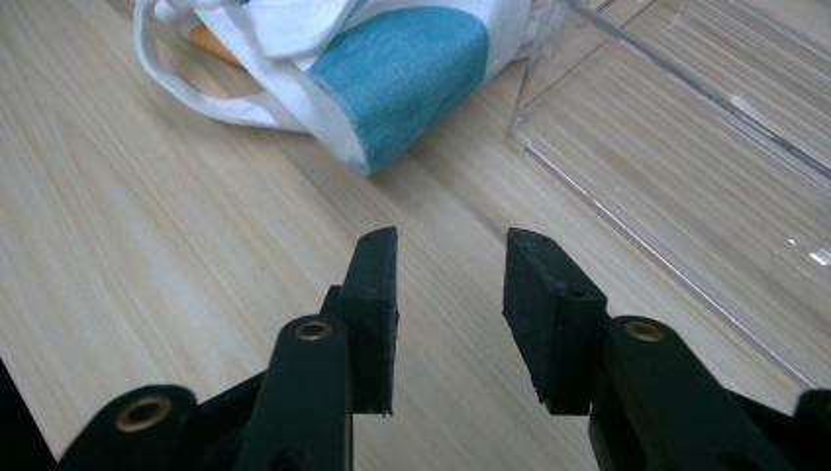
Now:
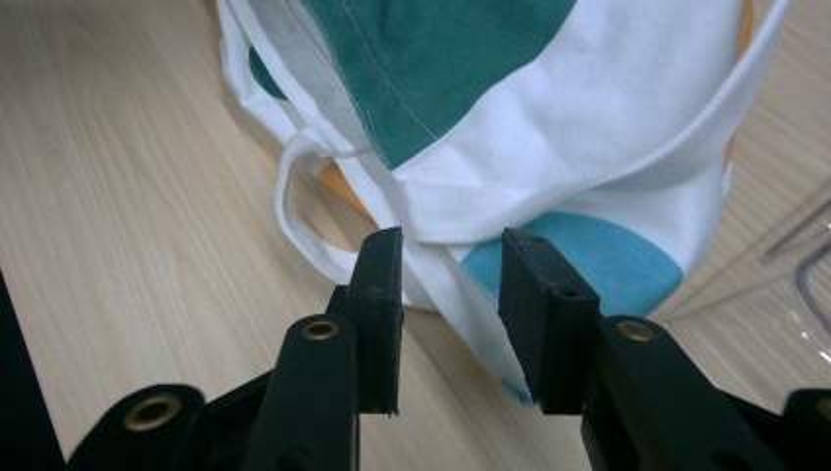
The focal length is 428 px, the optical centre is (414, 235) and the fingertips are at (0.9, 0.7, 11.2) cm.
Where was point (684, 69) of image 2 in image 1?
out of view
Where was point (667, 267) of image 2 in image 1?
[472, 26]
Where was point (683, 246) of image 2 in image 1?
[485, 5]
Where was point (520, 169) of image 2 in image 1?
out of view
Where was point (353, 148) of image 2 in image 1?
out of view
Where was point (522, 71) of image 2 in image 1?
out of view
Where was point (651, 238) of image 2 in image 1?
[461, 6]
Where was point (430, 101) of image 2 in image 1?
out of view
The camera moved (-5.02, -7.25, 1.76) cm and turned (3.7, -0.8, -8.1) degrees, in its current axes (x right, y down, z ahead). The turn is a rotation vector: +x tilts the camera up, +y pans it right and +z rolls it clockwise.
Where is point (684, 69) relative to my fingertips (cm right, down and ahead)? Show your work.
Match in image 1: out of view, so can't triangulate
Estimated depth: about 14.6 cm
Right of the camera = (x - centre x) * depth / focal length = (684 - 414) * 14.6 / 428 = 9.2 cm
Down from the camera = (y - centre y) * depth / focal length = (69 - 235) * 14.6 / 428 = -5.7 cm
From the fingertips = (right, down, depth) - fingertips = (9.2, -5.7, 14.6) - (0.9, 0.7, 11.2) = (8.3, -6.4, 3.4) cm
Between the fingers? no
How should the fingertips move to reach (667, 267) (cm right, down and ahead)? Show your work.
Match in image 1: (472, 26)
Lens distortion: small
Corrected for the turn = (472, 26) rotated by (-3.7, 0.8, 8.1) degrees = (503, 69)
Disparity in y = 69 - 267 = -198 px
Pixels from centre = 69 - 235 = -166 px
Depth = (focal length * move down - pixels from centre * move ahead) / disparity = (428 * (-7.25) - (-166) * 1.76) / (-198) = (-3103 - (-292.16)) / (-198) = -2810.84 / (-198) = 14.2 cm
Right of the camera = (x - centre x) * depth / focal length = (667 - 414) * 14.2 / 428 = 8.4 cm
Down from the camera = (y - centre y) * depth / focal length = (267 - 235) * 14.2 / 428 = 1.1 cm
From the fingertips = (right, down, depth) - fingertips = (8.4, 1.1, 14.2) - (0.9, 0.7, 11.2) = (7.5, 0.4, 3.0) cm
Between the fingers? no
